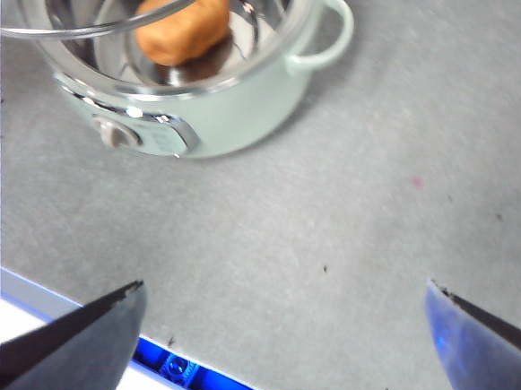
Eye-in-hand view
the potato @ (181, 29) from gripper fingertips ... 30.1 centimetres
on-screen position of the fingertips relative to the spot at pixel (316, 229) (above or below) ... below
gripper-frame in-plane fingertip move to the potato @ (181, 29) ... 9.5 centimetres left, then 9.3 centimetres up
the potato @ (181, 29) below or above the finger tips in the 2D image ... above
